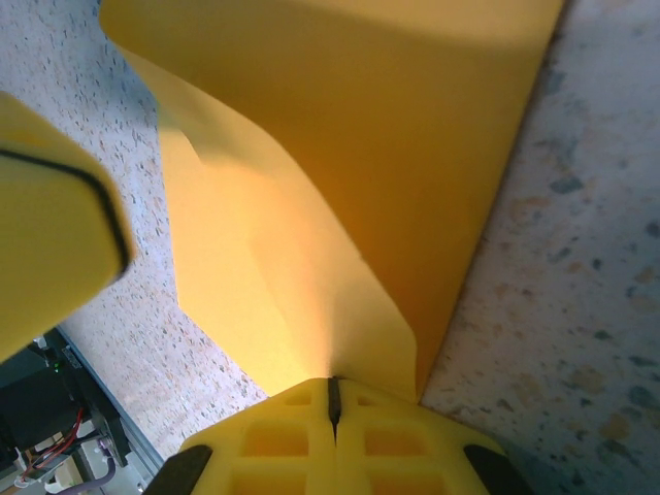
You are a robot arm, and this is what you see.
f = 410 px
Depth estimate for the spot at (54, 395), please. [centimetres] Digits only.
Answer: 37.4
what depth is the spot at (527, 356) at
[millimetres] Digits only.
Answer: 58
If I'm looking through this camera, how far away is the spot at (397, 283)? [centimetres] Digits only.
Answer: 6.9
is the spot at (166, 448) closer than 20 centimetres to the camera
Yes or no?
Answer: no
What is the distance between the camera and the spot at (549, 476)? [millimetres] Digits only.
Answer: 62
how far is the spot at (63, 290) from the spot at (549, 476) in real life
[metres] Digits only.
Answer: 0.075
